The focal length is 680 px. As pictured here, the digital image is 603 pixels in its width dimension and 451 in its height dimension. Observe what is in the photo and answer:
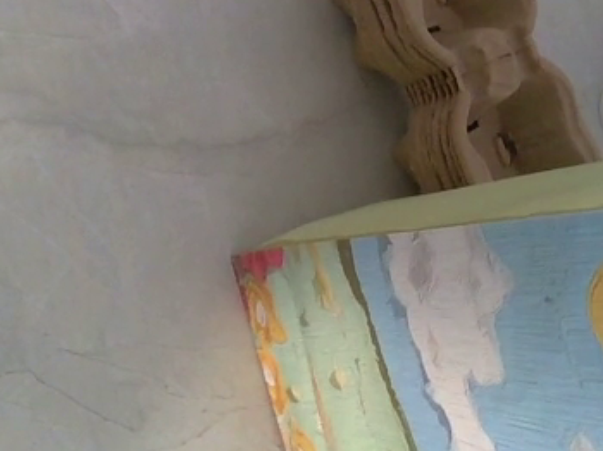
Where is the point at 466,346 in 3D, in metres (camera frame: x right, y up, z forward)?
(0.052, -0.038, 0.223)

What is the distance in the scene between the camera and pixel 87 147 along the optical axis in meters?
0.332

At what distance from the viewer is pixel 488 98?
14.85 inches

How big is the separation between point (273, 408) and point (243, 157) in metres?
0.139

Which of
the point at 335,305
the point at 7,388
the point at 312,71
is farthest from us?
the point at 312,71

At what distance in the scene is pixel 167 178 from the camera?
354 mm

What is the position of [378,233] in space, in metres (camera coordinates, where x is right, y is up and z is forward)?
(0.028, -0.002, 0.250)

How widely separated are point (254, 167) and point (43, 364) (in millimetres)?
151

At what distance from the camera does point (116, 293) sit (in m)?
0.335

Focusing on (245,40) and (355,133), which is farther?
(355,133)

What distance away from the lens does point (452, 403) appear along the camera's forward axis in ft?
0.766

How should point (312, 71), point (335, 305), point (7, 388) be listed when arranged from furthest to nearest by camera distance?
point (312, 71)
point (7, 388)
point (335, 305)

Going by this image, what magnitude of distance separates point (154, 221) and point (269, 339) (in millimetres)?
85

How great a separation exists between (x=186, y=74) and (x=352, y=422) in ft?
0.652

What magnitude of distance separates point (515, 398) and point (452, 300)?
3.5cm

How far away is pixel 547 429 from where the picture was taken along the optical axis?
20.5 centimetres

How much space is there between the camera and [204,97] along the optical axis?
1.209ft

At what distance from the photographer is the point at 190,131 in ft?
1.189

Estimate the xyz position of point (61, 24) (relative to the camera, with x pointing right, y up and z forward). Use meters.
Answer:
(-0.122, 0.101, 0.329)

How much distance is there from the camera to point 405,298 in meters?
0.242

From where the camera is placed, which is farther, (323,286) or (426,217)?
(323,286)

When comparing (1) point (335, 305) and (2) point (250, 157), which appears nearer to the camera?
(1) point (335, 305)

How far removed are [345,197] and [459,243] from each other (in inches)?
7.81
